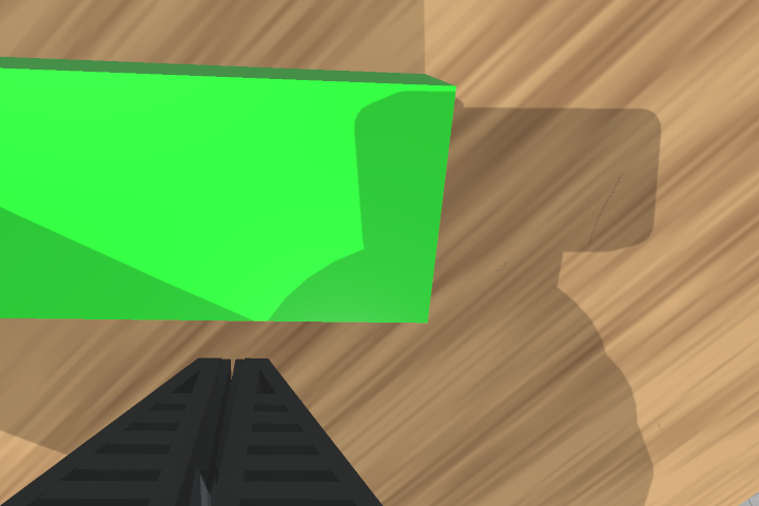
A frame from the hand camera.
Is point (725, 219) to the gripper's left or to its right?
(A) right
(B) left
(A)
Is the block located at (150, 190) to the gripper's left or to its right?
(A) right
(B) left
(B)
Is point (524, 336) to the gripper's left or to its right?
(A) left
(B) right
(B)
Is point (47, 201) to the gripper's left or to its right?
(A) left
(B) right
(A)
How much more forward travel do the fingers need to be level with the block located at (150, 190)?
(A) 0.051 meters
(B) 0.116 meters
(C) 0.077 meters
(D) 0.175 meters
(A)
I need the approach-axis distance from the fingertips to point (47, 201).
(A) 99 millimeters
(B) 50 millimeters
(B)
